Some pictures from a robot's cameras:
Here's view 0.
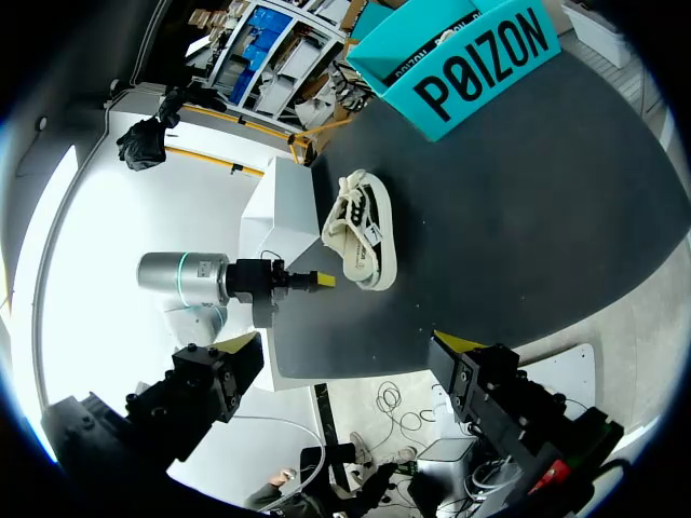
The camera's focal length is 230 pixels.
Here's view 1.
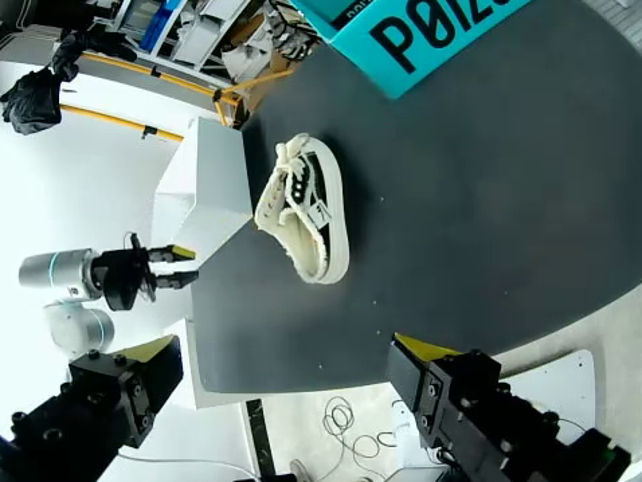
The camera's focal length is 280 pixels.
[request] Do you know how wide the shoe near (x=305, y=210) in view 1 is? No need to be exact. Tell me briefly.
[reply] About 138 millimetres, judging by the image.
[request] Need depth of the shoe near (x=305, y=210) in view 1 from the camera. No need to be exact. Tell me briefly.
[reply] Roughly 388 millimetres.
